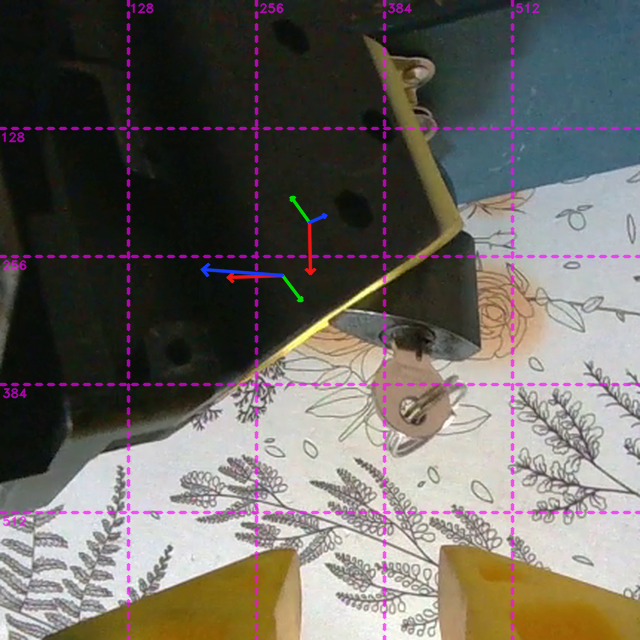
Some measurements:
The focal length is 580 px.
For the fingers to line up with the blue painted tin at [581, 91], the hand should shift 4.6 cm right.
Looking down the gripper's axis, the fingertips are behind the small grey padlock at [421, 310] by 3.2 cm.
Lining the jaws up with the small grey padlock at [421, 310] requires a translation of 1.0 cm right and 3.4 cm up.
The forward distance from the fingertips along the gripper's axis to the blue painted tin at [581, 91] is 6.5 cm.
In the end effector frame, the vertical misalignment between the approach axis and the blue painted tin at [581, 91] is 7.1 cm up.
